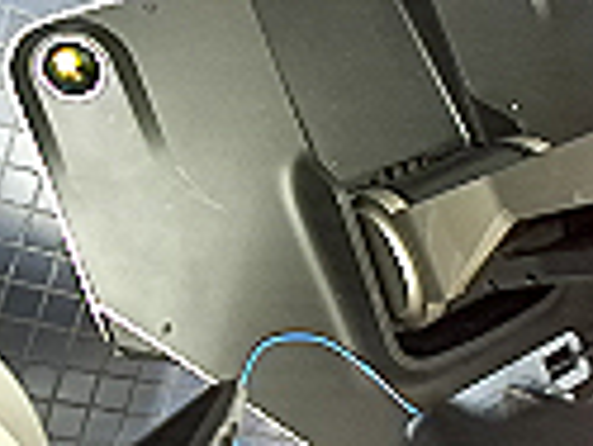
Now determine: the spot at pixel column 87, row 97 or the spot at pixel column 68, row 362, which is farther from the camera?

Depth comparison of the spot at pixel column 87, row 97 and the spot at pixel column 68, row 362: the farther is the spot at pixel column 68, row 362.

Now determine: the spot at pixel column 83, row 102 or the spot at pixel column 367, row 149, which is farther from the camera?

Depth comparison of the spot at pixel column 83, row 102 and the spot at pixel column 367, row 149: the farther is the spot at pixel column 367, row 149.

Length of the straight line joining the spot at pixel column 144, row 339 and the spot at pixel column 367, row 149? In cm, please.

distance from the spot at pixel column 144, row 339 to the spot at pixel column 367, row 149 is roughly 28.7 centimetres

